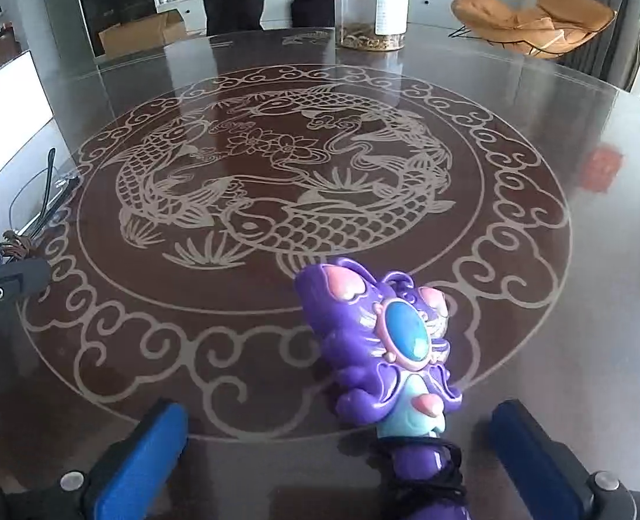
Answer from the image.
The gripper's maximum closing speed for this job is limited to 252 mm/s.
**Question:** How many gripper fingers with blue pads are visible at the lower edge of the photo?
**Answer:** Two gripper fingers

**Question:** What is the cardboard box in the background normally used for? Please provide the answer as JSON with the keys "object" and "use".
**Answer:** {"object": "cardboard box", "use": "storing or transporting items"}

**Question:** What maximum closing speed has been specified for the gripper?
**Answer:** 252 mm/s

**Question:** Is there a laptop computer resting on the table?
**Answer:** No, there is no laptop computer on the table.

**Question:** Where along the depth axis is the surface at [125, 231], counting from the camera, in centimeters? Number only.
**Answer:** 18.2

